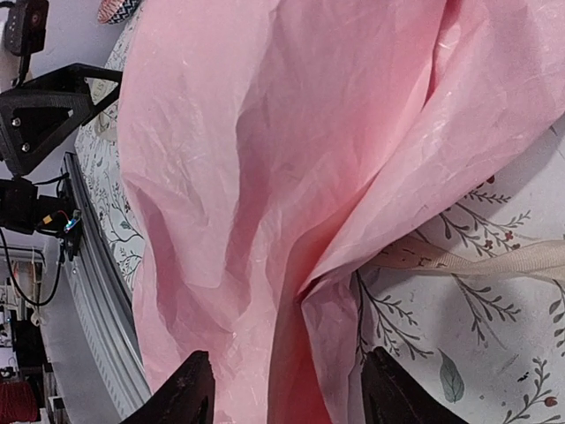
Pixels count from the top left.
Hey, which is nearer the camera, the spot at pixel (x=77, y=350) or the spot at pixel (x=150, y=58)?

The spot at pixel (x=150, y=58).

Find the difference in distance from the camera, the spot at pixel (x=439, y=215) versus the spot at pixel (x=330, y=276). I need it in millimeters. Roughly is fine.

About 31 millimetres.

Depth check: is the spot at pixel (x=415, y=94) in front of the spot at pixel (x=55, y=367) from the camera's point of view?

Yes.

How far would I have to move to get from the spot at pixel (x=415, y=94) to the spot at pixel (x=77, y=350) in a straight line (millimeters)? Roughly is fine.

About 574 millimetres.

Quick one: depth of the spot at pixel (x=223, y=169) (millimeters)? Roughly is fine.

About 96 millimetres.

